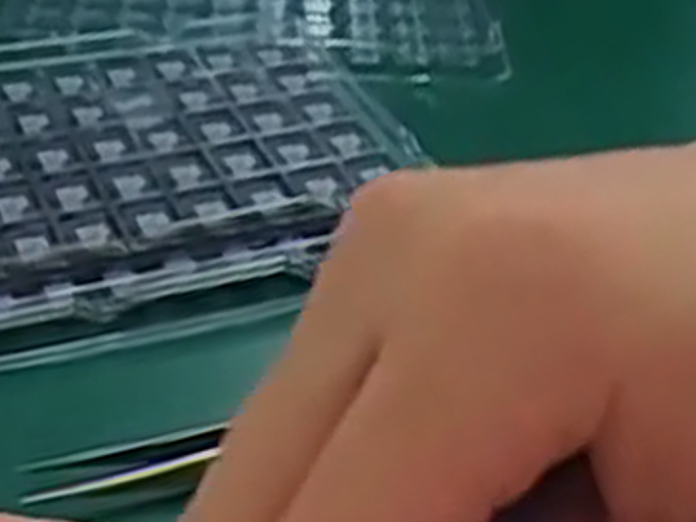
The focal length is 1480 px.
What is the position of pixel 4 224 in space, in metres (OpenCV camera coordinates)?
(-0.084, -0.009, 0.361)

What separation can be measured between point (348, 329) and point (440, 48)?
1.057 ft

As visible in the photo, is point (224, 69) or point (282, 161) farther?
point (224, 69)

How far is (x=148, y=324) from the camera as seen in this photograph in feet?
1.139

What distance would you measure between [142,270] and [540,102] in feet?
0.584

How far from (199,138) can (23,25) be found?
12.0cm

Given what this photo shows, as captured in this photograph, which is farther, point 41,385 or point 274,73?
point 274,73

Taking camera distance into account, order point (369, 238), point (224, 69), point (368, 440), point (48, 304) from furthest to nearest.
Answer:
1. point (224, 69)
2. point (48, 304)
3. point (369, 238)
4. point (368, 440)

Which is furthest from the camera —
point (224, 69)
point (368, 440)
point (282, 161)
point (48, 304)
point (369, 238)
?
point (224, 69)

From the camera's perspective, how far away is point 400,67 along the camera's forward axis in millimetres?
476

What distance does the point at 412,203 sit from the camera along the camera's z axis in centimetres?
17.7

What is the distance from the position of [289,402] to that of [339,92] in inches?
10.41

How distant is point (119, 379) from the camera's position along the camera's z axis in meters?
0.350

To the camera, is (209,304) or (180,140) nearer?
(209,304)

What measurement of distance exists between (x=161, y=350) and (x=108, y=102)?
3.84 inches

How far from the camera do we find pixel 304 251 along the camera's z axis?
362 millimetres

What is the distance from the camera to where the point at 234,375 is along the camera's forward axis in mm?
360

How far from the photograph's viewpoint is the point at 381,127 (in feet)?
1.336

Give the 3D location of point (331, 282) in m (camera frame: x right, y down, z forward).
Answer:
(-0.002, 0.003, 0.180)

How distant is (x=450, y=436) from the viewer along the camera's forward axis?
15.4 cm

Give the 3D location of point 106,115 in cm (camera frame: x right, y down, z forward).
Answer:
(-6.7, -4.0, 40.9)

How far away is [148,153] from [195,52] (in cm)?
6.7

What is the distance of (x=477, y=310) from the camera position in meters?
0.155
